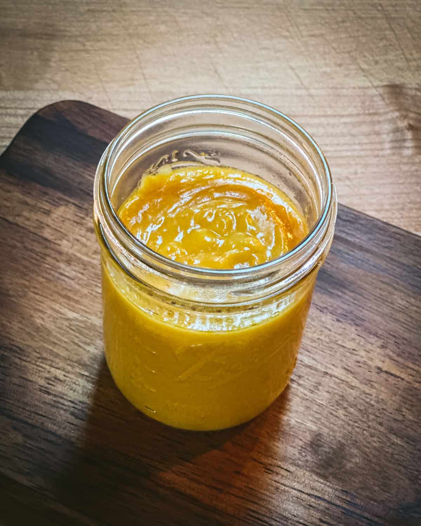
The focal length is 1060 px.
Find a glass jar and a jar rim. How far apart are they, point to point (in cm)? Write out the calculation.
Glass jar: at (199, 308), depth ≈ 34.6 cm
Jar rim: at (206, 271), depth ≈ 33.4 cm
Difference in the image plane ≈ 1.3 cm
Depth difference = 34.6 - 33.4 = 1.2 cm
Straight-line distance = sqrt(difference in the image plane^2 + depth difference^2) = sqrt(1.3^2 + 1.2^2) = 1.8 cm
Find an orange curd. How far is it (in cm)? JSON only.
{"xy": [182, 339], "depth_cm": 35.6}
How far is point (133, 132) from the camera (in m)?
0.38
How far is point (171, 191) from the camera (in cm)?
40.1
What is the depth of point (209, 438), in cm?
40.7
